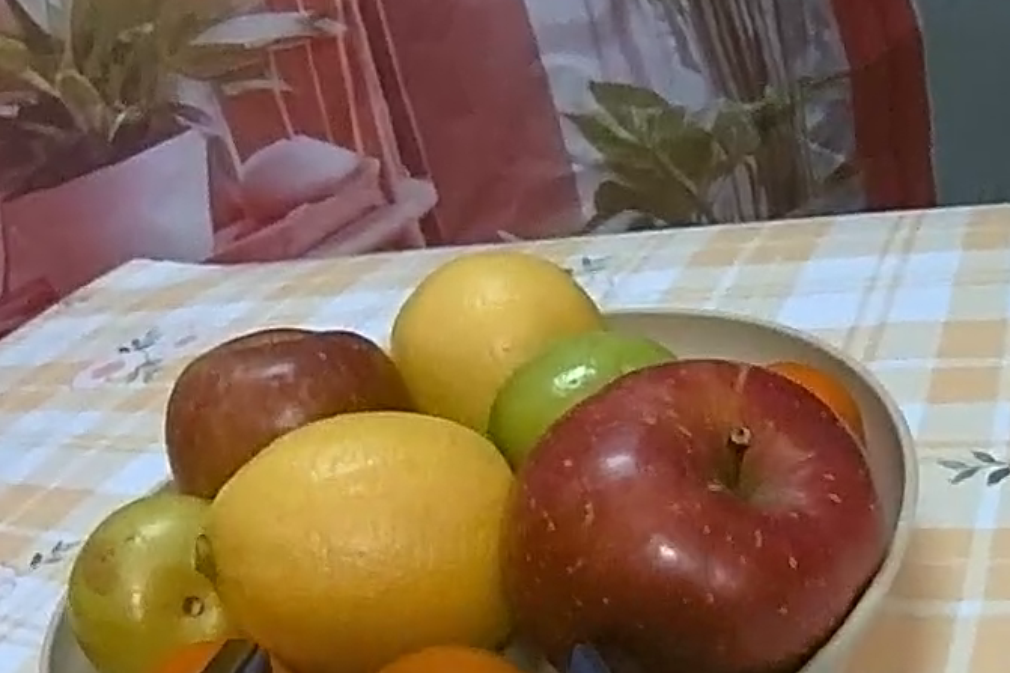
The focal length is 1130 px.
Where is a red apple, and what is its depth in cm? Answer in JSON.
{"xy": [691, 524], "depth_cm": 16.9}
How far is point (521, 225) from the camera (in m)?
0.845
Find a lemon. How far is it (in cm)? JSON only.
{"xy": [357, 538], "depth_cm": 20.5}
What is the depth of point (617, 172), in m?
0.859
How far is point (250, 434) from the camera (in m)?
0.256
